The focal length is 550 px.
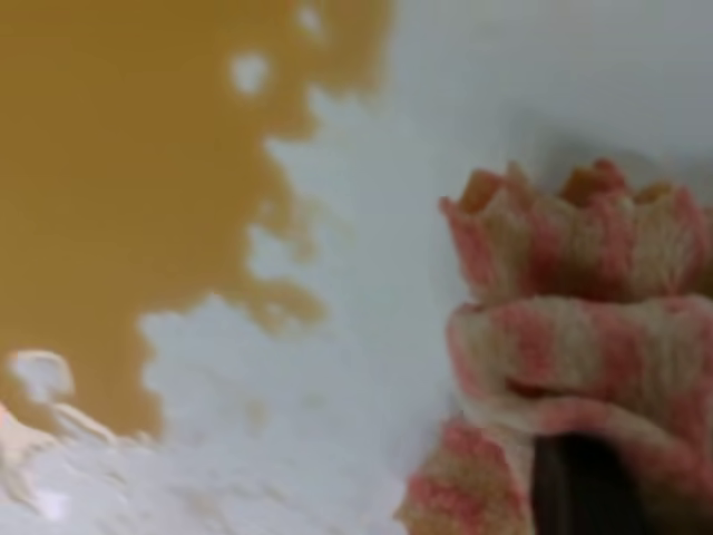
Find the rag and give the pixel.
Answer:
(569,334)

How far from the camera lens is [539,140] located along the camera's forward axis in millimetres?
145

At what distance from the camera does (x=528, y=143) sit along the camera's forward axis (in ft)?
0.475

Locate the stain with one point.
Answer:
(134, 201)
